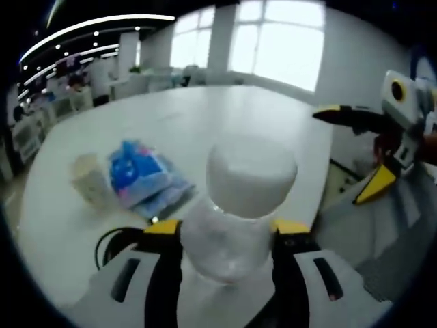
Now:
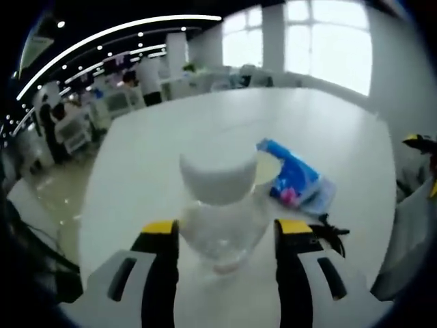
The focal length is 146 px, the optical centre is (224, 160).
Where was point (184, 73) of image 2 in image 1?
[130, 75]
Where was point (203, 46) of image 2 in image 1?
[154, 47]
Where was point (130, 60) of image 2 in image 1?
[80, 62]
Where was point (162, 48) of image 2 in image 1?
[116, 48]
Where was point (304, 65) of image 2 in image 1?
[249, 64]
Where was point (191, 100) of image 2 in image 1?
[114, 104]
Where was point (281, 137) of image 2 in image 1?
[166, 134]
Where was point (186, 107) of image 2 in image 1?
[104, 112]
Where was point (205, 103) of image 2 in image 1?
[122, 107]
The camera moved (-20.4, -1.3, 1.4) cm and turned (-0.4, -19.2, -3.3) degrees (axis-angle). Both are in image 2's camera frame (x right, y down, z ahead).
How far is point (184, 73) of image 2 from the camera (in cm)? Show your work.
In image 1: (130, 75)
Lens distortion: too large to triangulate
Depth by eye ≈ 298.0 cm
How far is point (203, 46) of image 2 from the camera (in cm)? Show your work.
In image 1: (154, 47)
Lens distortion: too large to triangulate
Depth by eye ≈ 424.4 cm
